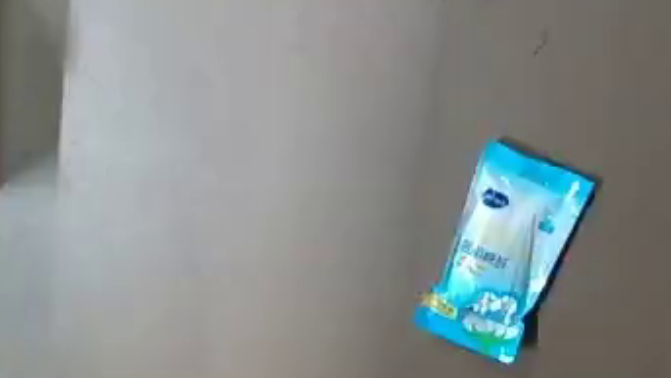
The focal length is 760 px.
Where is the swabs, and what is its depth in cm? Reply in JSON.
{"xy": [507, 247], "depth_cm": 63.6}
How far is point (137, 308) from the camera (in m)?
0.702
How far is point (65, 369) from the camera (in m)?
0.727
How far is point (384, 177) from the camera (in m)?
0.644
